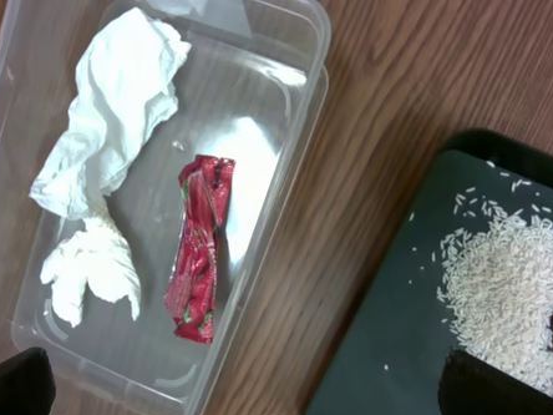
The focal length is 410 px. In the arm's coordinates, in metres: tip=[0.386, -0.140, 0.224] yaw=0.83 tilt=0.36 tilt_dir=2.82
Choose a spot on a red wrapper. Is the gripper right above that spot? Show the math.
Red wrapper: at (204, 178)
Where the gripper would land: (290, 239)
Error right in the picture ≈ -0.063 m
Error up in the picture ≈ 0.047 m
Picture right, in the arm's axes = (cos(yaw), sin(yaw)) = (cos(0.83), sin(0.83)) = (0.675, 0.738)
Picture up, in the arm's axes = (-sin(yaw), cos(yaw)) = (-0.738, 0.675)
Move = error right × picture right + error up × picture up = -0.063 × (0.675, 0.738) + 0.047 × (-0.738, 0.675) = (-0.077, -0.015) m
New position = tip + move = (0.386, -0.140) + (-0.077, -0.015) = (0.309, -0.155) m
Distance to move = √((-0.077)² + (-0.015)²) = 0.078 m
Lined up (within 0.02 m)? 0.078 ≥ 0.02, so no
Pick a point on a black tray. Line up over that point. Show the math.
Black tray: at (374, 406)
Where the gripper would land: (290, 239)
Error right in the picture ≈ 0.070 m
Error up in the picture ≈ -0.133 m
Picture right, in the arm's axes = (cos(yaw), sin(yaw)) = (cos(0.83), sin(0.83)) = (0.675, 0.738)
Picture up, in the arm's axes = (-sin(yaw), cos(yaw)) = (-0.738, 0.675)
Move = error right × picture right + error up × picture up = 0.070 × (0.675, 0.738) + (-0.133) × (-0.738, 0.675) = (0.145, -0.038) m
New position = tip + move = (0.386, -0.140) + (0.145, -0.038) = (0.531, -0.178) m
Distance to move = √(0.145² + (-0.038)²) = 0.150 m
Already lined up (within 0.02 m)? 0.150 ≥ 0.02, so no
